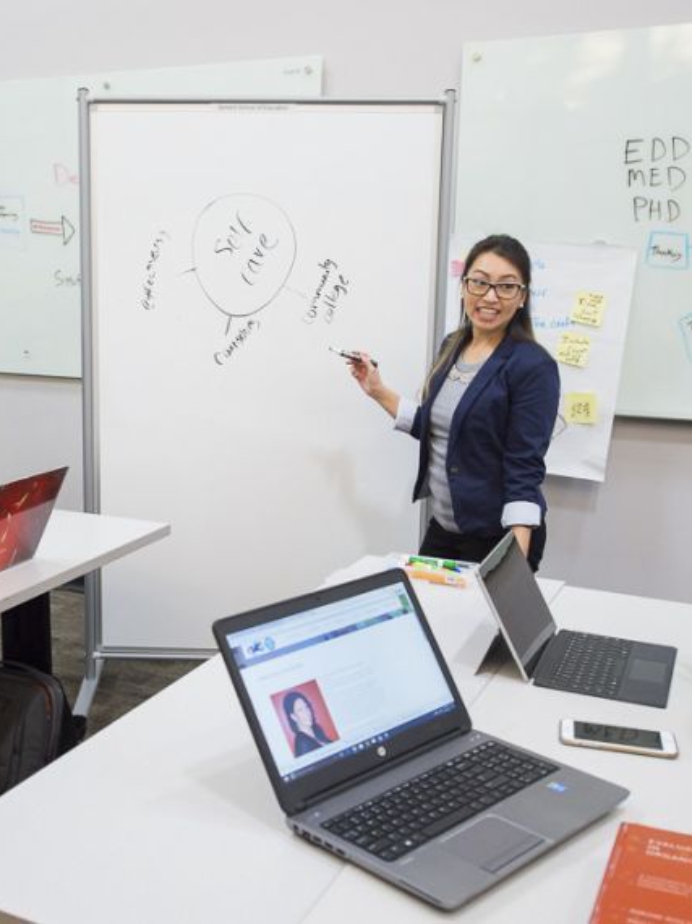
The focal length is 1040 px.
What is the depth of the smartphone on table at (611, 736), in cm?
143.2
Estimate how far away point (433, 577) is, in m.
2.160
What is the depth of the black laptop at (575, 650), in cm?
170.2
